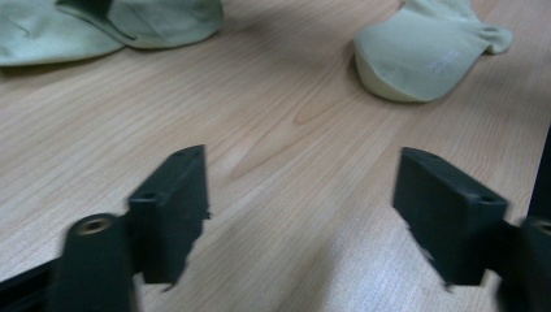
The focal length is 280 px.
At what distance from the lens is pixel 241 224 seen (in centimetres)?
12.2

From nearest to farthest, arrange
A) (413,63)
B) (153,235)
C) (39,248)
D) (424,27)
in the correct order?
1. (153,235)
2. (39,248)
3. (413,63)
4. (424,27)

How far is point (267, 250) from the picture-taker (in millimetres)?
117

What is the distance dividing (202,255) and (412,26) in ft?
0.813

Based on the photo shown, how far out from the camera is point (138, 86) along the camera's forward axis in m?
0.157

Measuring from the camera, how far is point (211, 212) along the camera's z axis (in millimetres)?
123

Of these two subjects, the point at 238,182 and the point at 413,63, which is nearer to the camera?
the point at 238,182

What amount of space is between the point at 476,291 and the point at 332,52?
165 millimetres

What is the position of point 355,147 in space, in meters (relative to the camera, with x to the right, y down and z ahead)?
(0.044, -0.005, 0.157)

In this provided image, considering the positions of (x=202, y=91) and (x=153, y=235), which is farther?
(x=202, y=91)

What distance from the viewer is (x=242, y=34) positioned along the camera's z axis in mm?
200

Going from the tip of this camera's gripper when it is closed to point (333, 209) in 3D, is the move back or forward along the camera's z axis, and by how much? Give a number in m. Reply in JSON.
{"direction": "forward", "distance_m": 0.020}

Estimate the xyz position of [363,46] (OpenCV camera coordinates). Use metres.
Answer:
(0.062, -0.079, 0.200)

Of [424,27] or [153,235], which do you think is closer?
[153,235]

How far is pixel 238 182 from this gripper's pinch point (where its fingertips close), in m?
0.034

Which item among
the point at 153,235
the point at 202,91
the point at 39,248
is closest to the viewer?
the point at 153,235

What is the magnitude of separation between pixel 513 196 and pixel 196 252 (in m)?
0.171

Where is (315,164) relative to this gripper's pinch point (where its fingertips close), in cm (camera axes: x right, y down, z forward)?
(1.1, -0.3, 3.3)

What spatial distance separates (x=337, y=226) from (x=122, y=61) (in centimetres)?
15.3

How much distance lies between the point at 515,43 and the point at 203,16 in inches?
11.12

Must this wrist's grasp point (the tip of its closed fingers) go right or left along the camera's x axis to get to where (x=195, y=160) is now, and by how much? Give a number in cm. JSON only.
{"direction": "left", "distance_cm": 3.4}

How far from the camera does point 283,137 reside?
0.504 feet

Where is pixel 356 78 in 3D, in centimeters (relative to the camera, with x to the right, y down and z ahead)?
(5.5, -5.3, 19.3)

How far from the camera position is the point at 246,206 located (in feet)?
0.417

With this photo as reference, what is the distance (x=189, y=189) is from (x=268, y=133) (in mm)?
80

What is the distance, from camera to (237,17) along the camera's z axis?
21.1 cm

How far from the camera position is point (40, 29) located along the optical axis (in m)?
0.158
